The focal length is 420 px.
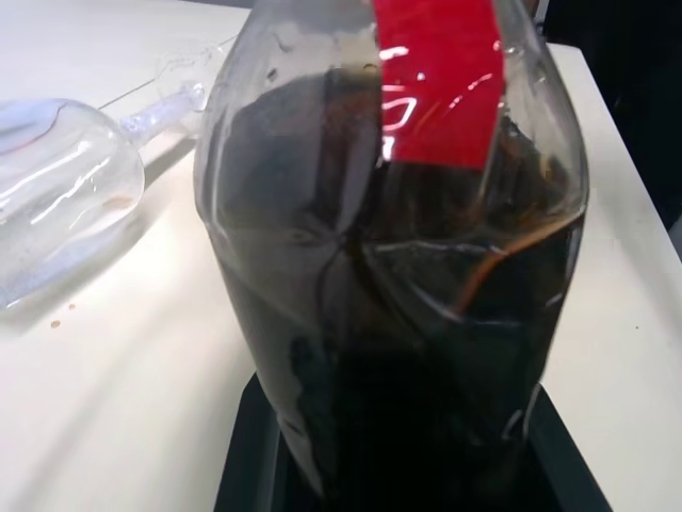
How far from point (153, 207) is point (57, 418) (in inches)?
4.73

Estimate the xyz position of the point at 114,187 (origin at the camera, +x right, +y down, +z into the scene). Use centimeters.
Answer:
(-11.2, -3.6, 20.9)

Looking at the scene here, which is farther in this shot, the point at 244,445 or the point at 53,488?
the point at 53,488

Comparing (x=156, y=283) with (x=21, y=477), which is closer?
(x=21, y=477)

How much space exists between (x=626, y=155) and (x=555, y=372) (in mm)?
214

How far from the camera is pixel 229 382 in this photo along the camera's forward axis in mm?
156

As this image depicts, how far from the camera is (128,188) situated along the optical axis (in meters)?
0.21

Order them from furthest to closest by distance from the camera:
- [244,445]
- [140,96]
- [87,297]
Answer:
[140,96], [87,297], [244,445]

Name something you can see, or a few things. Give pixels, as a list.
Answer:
- wine glass [65,197]
- red neck label [437,80]
- drink [405,352]

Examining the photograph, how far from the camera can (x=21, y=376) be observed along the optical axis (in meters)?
0.15

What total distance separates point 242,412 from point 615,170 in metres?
0.30

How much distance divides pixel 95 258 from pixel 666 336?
10.41 inches

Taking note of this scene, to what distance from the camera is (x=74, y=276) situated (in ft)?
0.62

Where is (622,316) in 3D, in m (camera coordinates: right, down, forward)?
(0.131, 0.027, 0.192)

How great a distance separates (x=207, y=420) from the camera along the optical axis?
0.14m

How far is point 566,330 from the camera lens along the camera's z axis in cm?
18.4

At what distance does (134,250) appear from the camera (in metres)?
0.20

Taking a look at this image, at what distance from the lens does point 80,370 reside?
0.510ft
